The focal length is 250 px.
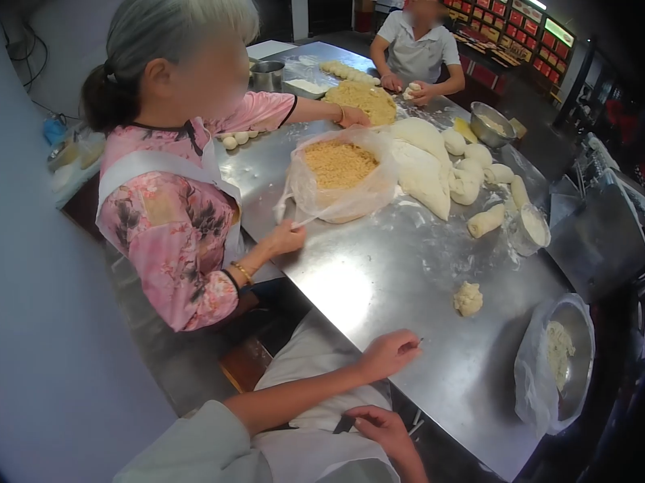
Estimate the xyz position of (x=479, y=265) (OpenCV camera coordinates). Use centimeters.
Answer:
(44.8, 6.9, 60.1)

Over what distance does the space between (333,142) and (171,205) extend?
56.3 cm

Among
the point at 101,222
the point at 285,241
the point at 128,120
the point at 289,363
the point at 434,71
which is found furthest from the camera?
the point at 434,71

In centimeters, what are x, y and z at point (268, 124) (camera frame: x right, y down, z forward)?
(-13.2, -29.9, 56.8)

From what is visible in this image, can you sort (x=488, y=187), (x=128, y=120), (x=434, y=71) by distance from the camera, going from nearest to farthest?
(x=128, y=120), (x=488, y=187), (x=434, y=71)

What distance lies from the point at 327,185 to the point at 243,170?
0.269 m

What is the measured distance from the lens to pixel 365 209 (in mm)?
602

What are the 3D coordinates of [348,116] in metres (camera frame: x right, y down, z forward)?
(0.080, -0.347, 0.627)

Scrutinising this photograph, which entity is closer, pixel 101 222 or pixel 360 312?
pixel 101 222

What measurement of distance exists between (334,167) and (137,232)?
529 mm

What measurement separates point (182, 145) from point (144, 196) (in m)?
0.124

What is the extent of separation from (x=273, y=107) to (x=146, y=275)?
47.2 centimetres

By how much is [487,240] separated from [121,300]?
6.628ft

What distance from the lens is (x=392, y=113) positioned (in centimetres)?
83.6

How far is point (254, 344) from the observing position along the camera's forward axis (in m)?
0.638

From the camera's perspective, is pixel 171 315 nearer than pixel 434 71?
Yes

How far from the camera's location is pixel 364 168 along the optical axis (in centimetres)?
67.6

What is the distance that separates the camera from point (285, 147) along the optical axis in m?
0.737

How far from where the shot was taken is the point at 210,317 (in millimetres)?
392

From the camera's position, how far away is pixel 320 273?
0.555 meters

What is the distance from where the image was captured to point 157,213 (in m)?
0.263

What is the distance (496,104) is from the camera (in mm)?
1987
